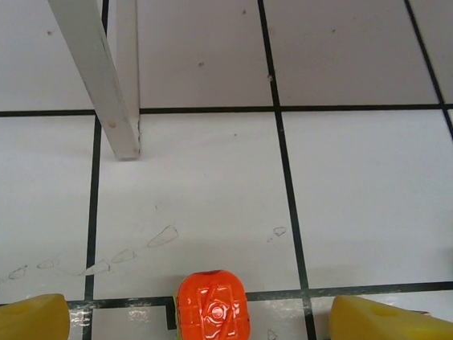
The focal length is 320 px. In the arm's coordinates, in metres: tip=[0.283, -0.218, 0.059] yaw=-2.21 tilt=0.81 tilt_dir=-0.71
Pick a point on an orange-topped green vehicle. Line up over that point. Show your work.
Orange-topped green vehicle: pixel (212, 316)
Where the gripper would land: (194, 310)
Gap right in the picture ~ 0.007 m
Gap up in the picture ~ -0.002 m
Picture right, in the arm's axes = (cos(yaw), sin(yaw)) = (cos(-2.21), sin(-2.21)) = (-0.597, -0.803)
Picture up, in the arm's axes = (-sin(yaw), cos(yaw)) = (0.803, -0.597)
Move = gap right * picture right + gap up * picture up = 0.007 * (-0.597, -0.803) + (-0.002) * (0.803, -0.597) = (-0.006, -0.004) m
Goal = tip + move = (0.283, -0.218) + (-0.006, -0.004) = (0.277, -0.222) m
Distance to move = sqrt((-0.006)**2 + (-0.004)**2) = 0.007 m
Lined up before the move (within 0.02 m)? 0.007 < 0.02, so yes
